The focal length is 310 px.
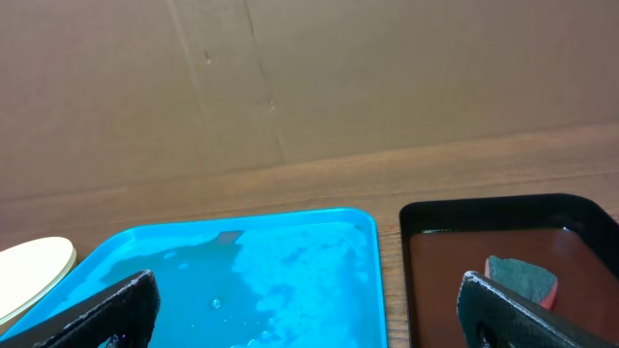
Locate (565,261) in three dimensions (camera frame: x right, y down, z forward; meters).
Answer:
(0.249, 0.086, 0.300)

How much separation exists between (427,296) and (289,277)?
5.82 inches

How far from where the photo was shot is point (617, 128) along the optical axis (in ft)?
1.699

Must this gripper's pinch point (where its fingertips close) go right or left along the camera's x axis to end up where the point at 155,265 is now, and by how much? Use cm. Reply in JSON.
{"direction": "left", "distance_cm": 20.8}

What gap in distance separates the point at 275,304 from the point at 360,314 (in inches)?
3.49

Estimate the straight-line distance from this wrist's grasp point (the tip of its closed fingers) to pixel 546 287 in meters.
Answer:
0.261

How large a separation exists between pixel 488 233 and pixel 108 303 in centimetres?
38.0

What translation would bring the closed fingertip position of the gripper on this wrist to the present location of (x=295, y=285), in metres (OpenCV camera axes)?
(-0.012, 0.089, 0.250)

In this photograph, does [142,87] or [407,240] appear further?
[142,87]

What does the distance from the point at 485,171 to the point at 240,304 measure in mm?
401

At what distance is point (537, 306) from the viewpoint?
71 millimetres

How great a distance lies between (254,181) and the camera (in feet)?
2.019

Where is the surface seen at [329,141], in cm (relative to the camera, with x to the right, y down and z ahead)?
(4.6, -6.3, 63.3)

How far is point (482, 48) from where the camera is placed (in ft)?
1.722

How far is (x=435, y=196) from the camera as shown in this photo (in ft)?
1.458

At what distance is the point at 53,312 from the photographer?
0.384m

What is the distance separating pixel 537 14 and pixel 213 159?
2.109 ft

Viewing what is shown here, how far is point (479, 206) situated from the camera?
35.0 centimetres

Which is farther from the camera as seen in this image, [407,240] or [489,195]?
[489,195]

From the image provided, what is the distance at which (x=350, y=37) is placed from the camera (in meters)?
0.546

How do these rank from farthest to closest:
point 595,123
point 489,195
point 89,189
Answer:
point 89,189, point 595,123, point 489,195

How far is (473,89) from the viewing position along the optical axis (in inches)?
21.80

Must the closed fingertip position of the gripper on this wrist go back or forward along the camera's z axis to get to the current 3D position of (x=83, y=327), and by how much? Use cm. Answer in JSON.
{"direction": "back", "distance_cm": 3.0}

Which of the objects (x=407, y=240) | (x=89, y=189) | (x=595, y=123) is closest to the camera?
(x=407, y=240)

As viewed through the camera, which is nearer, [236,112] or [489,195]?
[489,195]

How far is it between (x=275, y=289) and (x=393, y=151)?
0.376 metres

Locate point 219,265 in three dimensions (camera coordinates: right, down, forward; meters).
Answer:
(-0.113, 0.119, 0.403)
